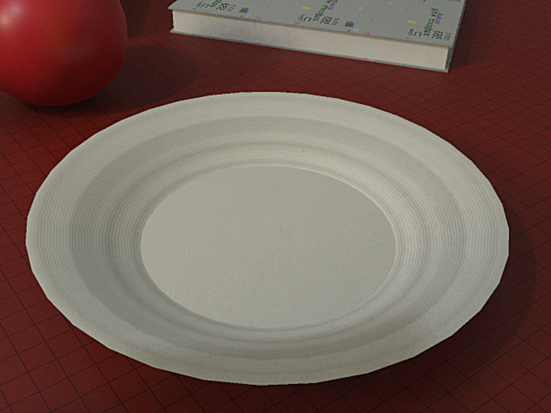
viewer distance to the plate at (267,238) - 26 cm.
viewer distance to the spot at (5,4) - 30 cm.
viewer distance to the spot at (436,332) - 20 cm.
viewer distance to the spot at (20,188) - 29 cm.
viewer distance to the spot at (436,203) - 27 cm.
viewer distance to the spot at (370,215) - 27 cm.
